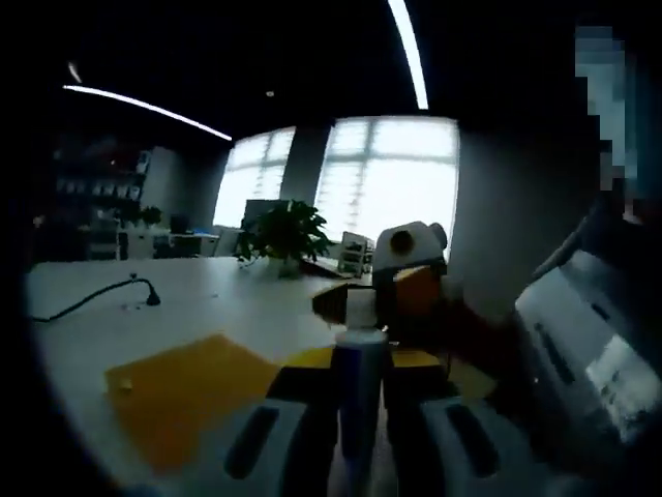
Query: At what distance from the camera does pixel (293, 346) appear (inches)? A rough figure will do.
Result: 13
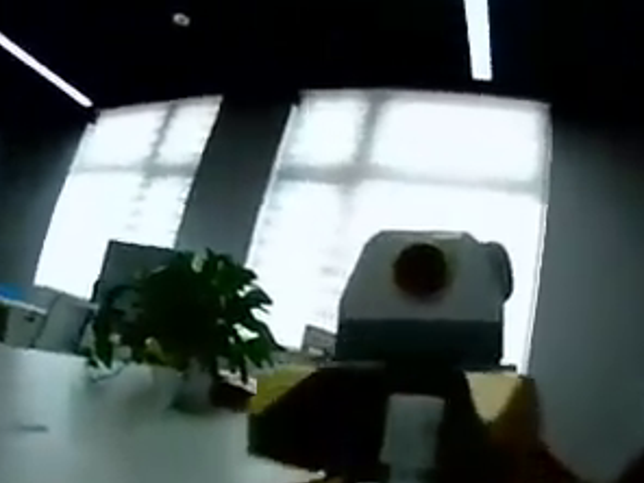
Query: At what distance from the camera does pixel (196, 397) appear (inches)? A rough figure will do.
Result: 40
